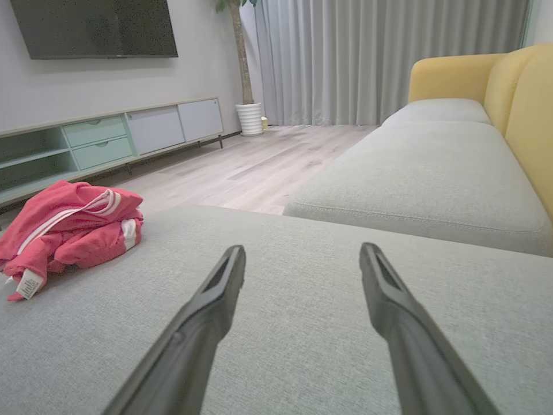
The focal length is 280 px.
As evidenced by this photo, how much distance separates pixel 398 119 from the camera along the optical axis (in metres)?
1.570

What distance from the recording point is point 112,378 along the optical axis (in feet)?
0.806

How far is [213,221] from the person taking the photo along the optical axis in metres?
0.532

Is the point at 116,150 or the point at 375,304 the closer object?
the point at 375,304

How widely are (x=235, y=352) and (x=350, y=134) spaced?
3.197m

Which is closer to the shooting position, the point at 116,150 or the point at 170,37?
the point at 116,150

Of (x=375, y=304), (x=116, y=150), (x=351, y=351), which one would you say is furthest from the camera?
(x=116, y=150)

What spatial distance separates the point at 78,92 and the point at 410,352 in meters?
2.771

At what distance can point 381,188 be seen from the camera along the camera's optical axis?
0.630 m

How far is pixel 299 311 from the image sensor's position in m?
0.276

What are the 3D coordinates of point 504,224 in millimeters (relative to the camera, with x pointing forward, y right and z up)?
(474, 412, -29)

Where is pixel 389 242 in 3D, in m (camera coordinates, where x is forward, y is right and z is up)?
(0.397, 0.164, -0.050)

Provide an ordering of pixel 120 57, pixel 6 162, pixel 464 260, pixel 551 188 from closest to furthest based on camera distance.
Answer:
1. pixel 464 260
2. pixel 551 188
3. pixel 6 162
4. pixel 120 57

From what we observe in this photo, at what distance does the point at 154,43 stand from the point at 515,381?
3162mm

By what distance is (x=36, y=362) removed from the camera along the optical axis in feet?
0.911

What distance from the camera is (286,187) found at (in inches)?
70.18

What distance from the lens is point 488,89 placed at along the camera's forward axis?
6.426 feet

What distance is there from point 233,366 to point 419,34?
3.844 meters

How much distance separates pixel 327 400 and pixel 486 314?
17.1 cm

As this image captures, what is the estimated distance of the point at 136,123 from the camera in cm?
229.7

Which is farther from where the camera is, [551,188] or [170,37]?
[170,37]

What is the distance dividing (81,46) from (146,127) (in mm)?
656

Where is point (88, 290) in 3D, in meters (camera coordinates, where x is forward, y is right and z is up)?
(0.371, -0.242, -0.108)
